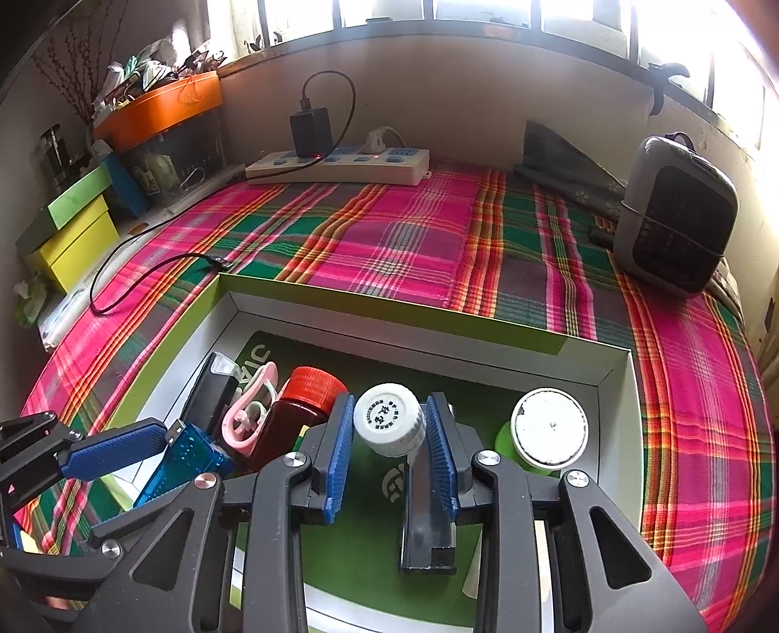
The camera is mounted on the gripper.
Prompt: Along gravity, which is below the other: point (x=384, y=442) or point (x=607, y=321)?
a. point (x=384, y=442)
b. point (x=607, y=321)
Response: b

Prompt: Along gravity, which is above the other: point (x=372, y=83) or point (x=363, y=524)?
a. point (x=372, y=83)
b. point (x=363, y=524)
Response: a

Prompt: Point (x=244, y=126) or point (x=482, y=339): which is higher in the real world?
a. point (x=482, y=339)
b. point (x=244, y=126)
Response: b

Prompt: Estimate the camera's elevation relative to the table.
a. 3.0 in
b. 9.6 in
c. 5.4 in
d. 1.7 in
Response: c

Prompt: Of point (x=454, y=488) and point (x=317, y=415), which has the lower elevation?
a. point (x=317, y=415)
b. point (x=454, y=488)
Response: a

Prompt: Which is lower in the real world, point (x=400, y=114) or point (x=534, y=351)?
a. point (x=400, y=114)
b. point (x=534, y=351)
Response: b

